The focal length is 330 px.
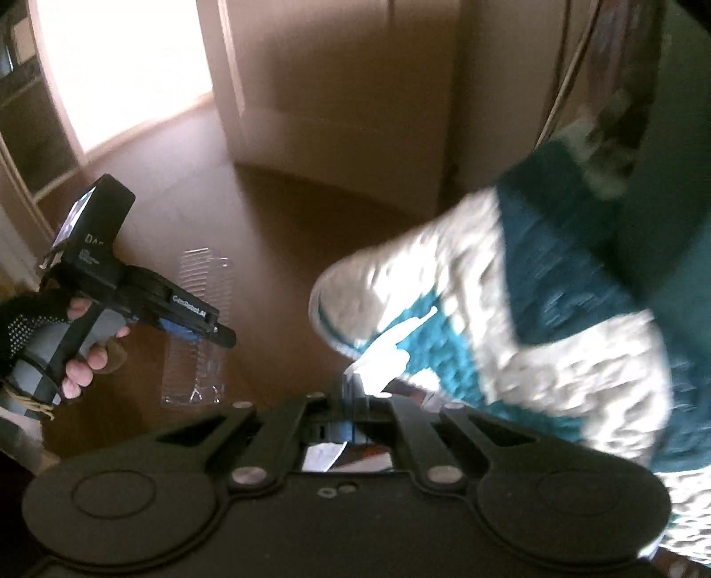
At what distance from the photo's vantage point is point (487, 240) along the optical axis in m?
0.213

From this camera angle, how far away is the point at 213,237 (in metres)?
0.811

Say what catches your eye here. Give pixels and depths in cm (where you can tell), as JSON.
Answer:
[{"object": "beige wall", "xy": [356, 89], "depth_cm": 63.5}, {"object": "bright doorway", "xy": [125, 67], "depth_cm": 115.2}, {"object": "crumpled white paper", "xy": [391, 351]}]

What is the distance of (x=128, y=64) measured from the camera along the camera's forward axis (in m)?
1.154

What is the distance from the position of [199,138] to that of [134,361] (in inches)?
42.63

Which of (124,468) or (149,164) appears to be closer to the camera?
(124,468)

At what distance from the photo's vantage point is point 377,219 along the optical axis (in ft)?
2.679

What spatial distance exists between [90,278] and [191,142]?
131.6 cm

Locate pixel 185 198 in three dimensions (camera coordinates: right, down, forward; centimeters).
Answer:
(-53.2, -33.2, 94.2)

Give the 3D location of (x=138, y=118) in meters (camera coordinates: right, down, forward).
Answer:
(-1.241, -1.070, 1.435)

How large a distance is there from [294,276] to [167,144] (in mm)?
1137

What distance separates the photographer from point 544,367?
0.183 m

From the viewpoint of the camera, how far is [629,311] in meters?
0.157

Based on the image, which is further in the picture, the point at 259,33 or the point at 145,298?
the point at 259,33

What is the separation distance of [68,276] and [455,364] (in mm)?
335

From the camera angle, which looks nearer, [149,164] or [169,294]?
[169,294]

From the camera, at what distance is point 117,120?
1340mm

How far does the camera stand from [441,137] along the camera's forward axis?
2.007 feet
